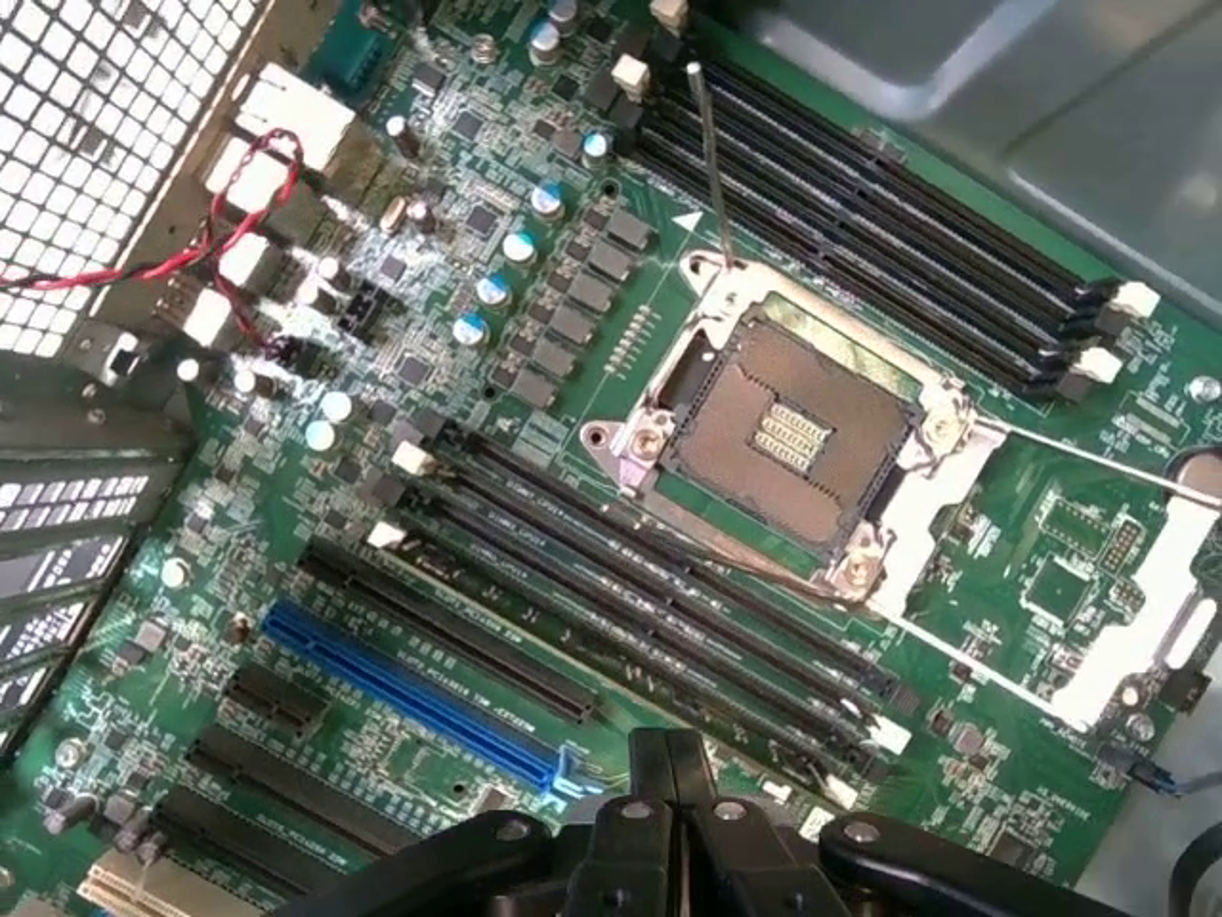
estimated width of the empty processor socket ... 5.7 cm
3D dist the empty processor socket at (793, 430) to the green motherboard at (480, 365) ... 9.1 cm
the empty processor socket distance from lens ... 21.6 cm
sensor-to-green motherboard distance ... 21.2 cm
